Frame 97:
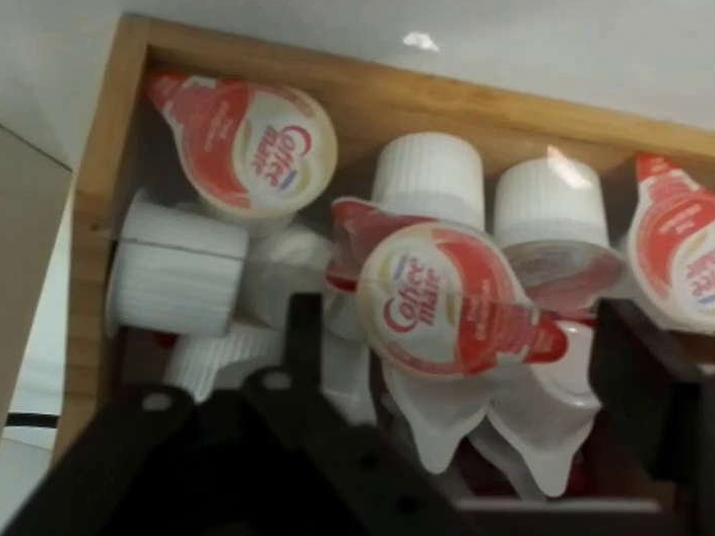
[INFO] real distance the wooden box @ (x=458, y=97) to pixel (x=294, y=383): 86 mm
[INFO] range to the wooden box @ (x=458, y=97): 175 mm
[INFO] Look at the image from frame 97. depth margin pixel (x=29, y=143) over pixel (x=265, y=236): 36 mm
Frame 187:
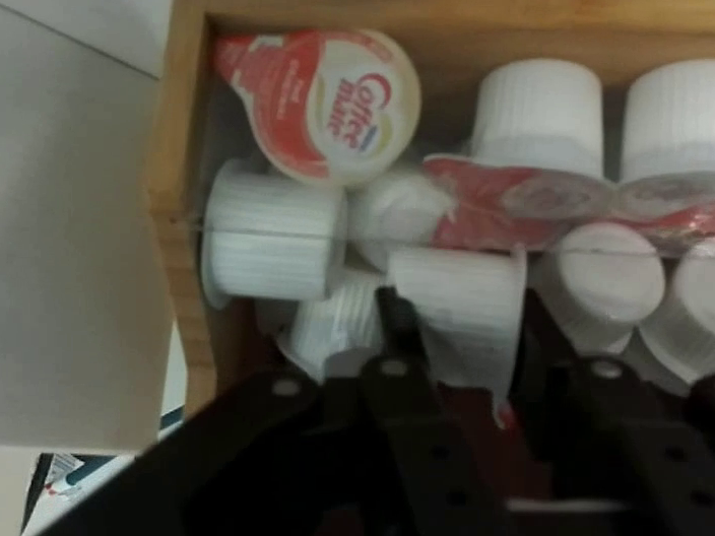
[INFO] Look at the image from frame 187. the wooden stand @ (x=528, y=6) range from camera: 143 mm
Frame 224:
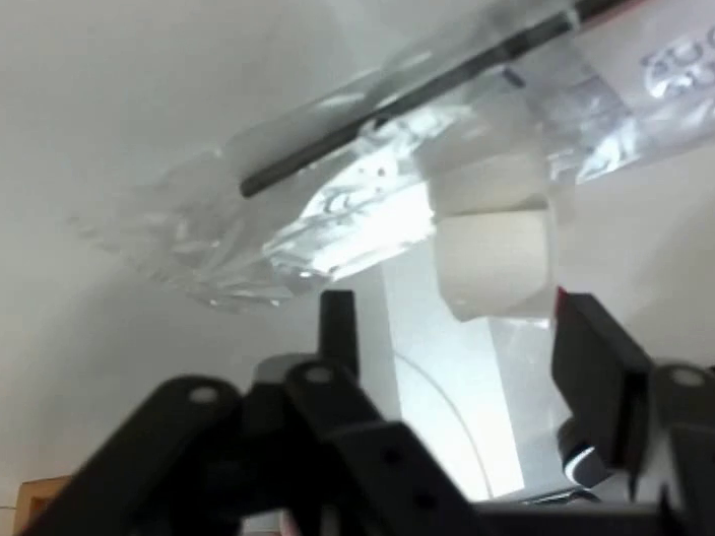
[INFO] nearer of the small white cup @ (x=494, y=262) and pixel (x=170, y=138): pixel (x=170, y=138)
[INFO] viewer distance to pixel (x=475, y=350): 266 mm
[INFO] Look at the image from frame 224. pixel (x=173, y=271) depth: 200 mm
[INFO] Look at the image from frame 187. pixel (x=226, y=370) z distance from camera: 177 mm
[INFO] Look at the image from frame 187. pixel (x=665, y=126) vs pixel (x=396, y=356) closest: pixel (x=396, y=356)
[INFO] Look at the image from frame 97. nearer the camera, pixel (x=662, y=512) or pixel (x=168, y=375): pixel (x=662, y=512)
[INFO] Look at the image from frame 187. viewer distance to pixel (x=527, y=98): 151 mm
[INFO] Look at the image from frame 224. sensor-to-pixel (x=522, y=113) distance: 154 mm
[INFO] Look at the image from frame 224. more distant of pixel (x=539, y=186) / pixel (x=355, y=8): pixel (x=539, y=186)
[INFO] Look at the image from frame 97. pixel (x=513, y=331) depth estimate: 174 mm
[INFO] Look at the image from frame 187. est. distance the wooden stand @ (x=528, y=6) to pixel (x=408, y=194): 43 mm
